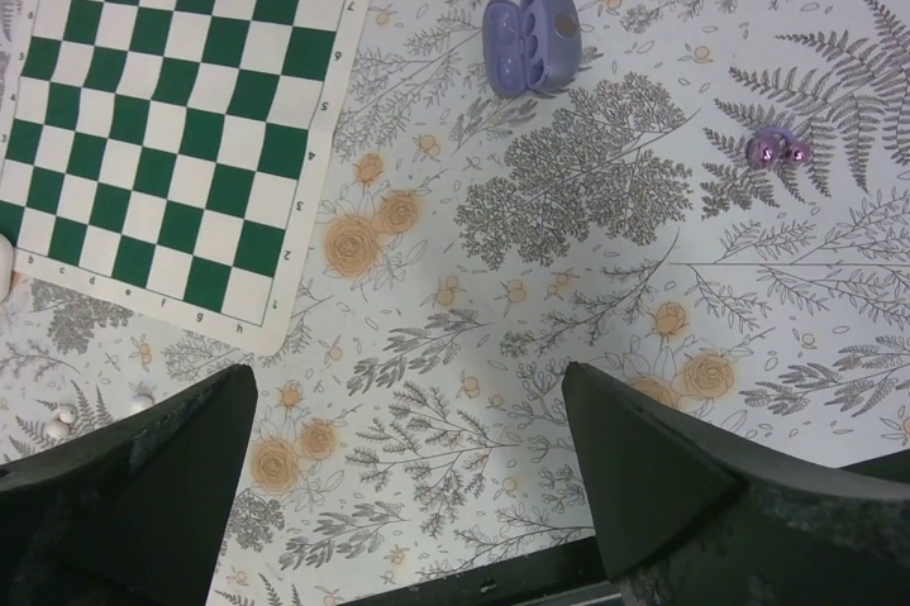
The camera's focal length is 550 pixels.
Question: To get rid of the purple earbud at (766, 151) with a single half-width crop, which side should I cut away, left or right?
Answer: right

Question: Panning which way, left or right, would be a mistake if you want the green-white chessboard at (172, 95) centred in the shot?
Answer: right

